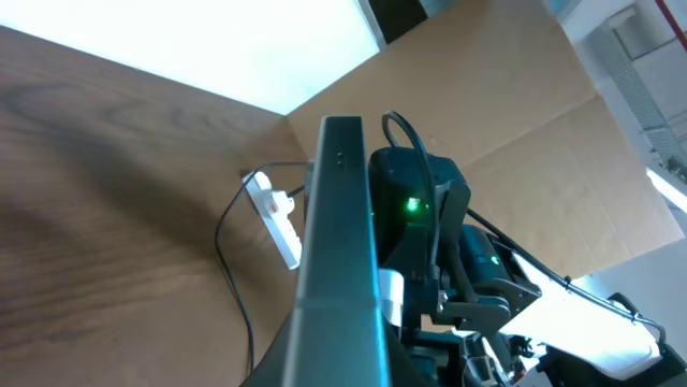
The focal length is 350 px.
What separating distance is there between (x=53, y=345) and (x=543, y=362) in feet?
1.646

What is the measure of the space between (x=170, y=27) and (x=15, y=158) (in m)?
0.301

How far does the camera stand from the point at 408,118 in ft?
3.281

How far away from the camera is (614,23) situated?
105.14 inches

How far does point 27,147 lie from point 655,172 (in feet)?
12.041

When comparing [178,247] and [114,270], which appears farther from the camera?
[178,247]

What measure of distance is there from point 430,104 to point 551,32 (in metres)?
0.340

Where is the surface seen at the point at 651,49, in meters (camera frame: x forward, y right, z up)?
(2.589, 2.282, 1.077)

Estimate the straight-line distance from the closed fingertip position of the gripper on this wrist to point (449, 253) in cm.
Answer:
17.6

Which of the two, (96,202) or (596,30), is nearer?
(96,202)

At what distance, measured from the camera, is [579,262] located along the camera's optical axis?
88.8cm

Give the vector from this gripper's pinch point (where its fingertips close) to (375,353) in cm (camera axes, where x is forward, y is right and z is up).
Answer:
(-3.4, 0.6, 0.6)

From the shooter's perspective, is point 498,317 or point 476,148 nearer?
point 498,317

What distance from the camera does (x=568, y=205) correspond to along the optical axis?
2.920ft

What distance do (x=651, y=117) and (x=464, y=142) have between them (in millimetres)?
2697

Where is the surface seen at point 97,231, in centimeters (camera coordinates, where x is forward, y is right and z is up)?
(36.8, -26.6, -4.0)

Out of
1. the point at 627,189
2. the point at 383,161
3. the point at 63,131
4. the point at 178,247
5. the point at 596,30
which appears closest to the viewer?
the point at 383,161

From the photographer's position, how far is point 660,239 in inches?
32.90

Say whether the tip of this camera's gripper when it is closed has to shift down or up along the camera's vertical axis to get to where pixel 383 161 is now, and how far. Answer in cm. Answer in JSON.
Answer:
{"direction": "up", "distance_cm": 5.6}

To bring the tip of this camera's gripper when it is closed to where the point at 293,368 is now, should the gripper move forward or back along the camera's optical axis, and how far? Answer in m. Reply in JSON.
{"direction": "back", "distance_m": 0.036}

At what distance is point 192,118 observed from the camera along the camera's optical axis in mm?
640

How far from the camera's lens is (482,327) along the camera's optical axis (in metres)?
0.262

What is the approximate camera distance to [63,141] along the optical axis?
38.5cm

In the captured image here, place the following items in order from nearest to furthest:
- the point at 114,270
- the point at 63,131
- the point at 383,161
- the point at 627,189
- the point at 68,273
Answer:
the point at 383,161
the point at 68,273
the point at 114,270
the point at 63,131
the point at 627,189

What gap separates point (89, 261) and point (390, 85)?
33.90 inches

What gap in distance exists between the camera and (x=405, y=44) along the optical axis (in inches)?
39.28

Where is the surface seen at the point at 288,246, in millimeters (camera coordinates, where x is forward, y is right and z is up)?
(676, -113, -102)
